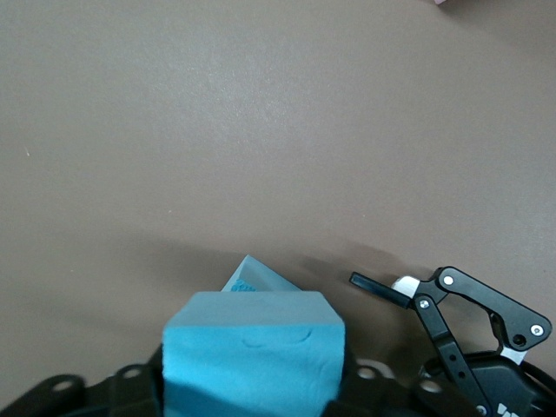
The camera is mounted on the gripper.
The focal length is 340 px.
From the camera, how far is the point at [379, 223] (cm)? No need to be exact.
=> 24
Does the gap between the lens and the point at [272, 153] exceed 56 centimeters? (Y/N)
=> N
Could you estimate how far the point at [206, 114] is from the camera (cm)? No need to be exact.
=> 23
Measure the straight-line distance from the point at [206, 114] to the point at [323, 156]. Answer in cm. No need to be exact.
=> 9
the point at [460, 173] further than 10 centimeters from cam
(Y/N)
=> Y
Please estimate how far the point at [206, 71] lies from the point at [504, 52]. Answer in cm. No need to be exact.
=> 20
